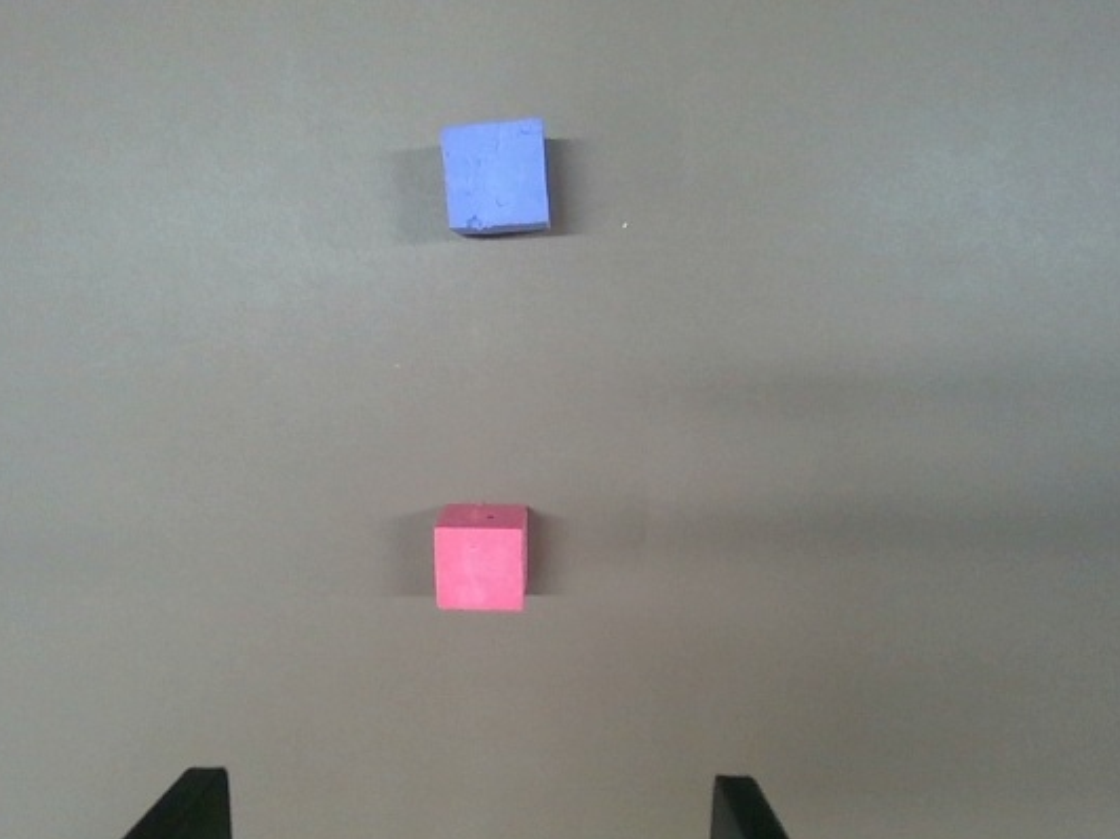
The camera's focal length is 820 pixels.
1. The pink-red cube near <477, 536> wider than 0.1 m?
No.
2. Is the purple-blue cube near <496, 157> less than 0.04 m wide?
No.
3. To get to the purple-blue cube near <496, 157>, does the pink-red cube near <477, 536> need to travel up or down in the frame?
up
